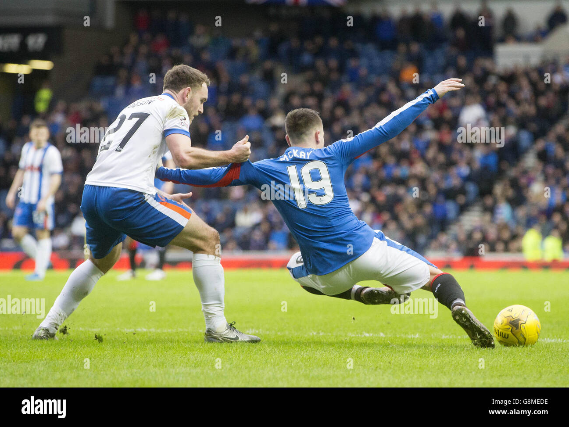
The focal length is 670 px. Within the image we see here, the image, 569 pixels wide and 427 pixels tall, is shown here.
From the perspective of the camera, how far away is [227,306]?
898cm

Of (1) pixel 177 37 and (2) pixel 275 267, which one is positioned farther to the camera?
(1) pixel 177 37

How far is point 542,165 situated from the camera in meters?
20.3

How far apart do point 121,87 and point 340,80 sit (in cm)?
795

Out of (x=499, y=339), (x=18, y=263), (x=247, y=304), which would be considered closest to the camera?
(x=499, y=339)

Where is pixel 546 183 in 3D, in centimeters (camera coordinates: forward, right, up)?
(1975, 774, 89)

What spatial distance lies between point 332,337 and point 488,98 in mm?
17419

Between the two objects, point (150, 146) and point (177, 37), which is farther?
point (177, 37)

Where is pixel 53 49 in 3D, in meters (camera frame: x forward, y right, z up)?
(23.42, -8.07, 5.74)

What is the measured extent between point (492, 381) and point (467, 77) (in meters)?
20.1

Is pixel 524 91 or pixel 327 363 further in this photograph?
pixel 524 91

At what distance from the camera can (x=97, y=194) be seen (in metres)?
5.39

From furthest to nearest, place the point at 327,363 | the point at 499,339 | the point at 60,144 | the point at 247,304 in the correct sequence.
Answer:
the point at 60,144, the point at 247,304, the point at 499,339, the point at 327,363

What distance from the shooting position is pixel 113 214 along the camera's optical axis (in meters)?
5.36

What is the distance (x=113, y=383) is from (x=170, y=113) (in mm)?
2269

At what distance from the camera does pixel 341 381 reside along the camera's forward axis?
4.27m

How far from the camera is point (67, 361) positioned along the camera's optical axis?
4891 millimetres

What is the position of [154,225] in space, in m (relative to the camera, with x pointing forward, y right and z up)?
(5.39, -1.05, -0.10)

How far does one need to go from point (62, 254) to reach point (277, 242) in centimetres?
586

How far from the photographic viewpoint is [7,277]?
13.0m

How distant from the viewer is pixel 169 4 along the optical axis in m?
27.8

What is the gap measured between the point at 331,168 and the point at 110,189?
184 cm

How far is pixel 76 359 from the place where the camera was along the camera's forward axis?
499 cm
